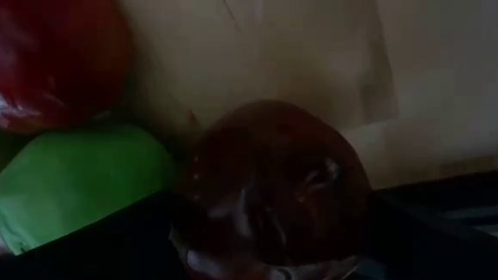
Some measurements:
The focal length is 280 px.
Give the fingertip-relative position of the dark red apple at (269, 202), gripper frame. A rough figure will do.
4 mm left, 13 mm up and 20 mm back
